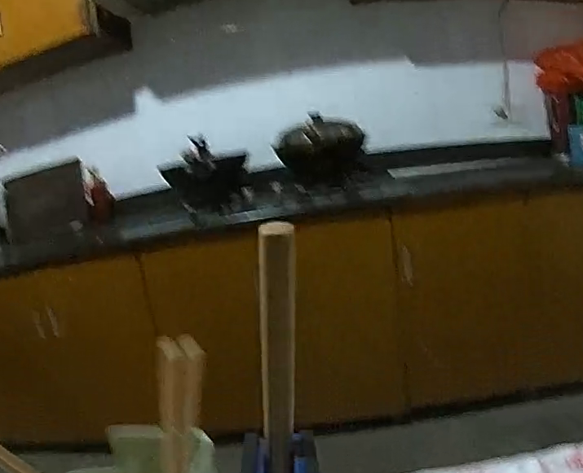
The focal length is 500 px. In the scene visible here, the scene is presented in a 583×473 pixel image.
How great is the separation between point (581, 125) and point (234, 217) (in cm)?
132.5

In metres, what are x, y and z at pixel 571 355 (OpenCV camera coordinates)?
(0.943, 0.360, 1.460)

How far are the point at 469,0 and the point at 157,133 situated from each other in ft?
4.540

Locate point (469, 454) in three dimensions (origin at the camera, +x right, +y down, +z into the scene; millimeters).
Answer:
(541, 633, 1328)

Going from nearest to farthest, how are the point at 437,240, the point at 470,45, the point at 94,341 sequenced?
the point at 437,240, the point at 94,341, the point at 470,45

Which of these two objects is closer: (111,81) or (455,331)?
(455,331)

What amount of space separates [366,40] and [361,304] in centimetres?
107.0

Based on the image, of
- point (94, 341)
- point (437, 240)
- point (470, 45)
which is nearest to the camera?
point (437, 240)

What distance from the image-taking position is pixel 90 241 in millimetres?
1577

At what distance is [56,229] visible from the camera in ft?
6.495

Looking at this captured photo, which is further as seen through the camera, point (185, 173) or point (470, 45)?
point (470, 45)

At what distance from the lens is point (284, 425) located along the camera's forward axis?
10.1 cm

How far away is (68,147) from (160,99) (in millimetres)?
457

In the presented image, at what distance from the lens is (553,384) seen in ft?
4.873

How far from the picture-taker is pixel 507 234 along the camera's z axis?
1.406 metres

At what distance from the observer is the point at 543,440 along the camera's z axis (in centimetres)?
130.6

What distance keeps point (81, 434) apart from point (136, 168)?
1075 mm

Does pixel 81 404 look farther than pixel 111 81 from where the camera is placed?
No

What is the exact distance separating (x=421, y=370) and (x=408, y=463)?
0.298 m

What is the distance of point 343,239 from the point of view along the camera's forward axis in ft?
4.715

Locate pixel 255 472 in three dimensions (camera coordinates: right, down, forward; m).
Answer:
(-0.007, 0.049, 0.097)

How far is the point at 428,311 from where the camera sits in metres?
1.461

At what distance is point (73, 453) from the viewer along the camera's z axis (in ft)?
5.416
